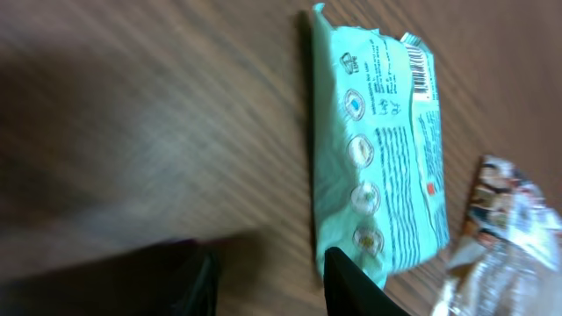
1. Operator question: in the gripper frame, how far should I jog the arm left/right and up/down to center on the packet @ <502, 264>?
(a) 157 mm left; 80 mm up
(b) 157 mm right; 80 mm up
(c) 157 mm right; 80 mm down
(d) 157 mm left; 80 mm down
(c) 157 mm right; 80 mm down
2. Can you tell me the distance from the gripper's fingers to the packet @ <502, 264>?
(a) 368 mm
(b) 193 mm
(b) 193 mm
